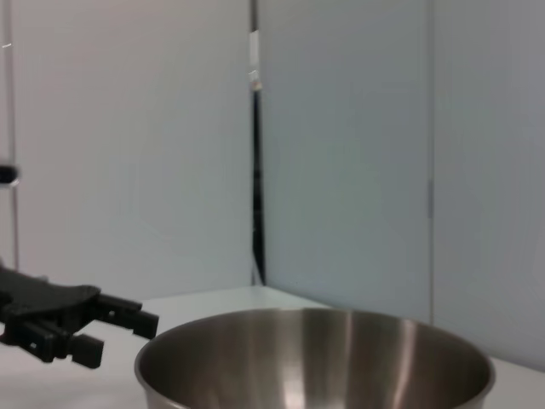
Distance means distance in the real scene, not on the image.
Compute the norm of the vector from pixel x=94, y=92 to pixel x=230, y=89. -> about 234 millimetres
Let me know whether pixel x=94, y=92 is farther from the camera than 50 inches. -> no
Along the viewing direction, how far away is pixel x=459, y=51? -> about 617 millimetres
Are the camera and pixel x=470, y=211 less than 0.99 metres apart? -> yes
